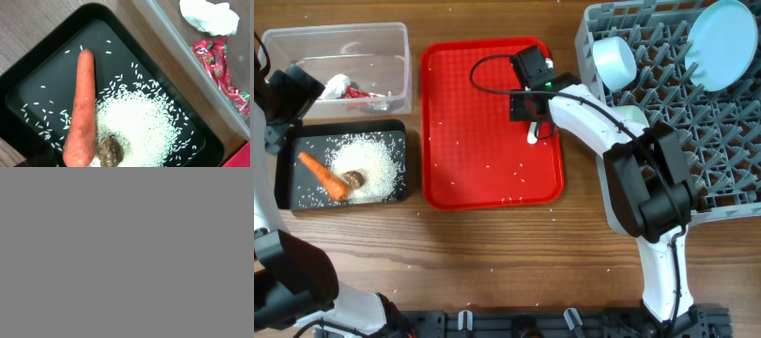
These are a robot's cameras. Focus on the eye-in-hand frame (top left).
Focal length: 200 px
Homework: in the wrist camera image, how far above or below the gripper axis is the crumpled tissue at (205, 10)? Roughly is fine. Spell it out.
Forty-nine millimetres up.
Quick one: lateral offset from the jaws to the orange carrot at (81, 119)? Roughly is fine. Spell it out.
Eighty-nine millimetres to the left.
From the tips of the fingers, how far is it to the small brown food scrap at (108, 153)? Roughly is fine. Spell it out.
One hundred eighty-three millimetres.
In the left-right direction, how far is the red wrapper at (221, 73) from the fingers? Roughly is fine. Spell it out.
Ninety-six millimetres to the right.
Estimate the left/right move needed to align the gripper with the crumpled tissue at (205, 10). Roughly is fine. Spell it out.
Sixty-four millimetres to the right.
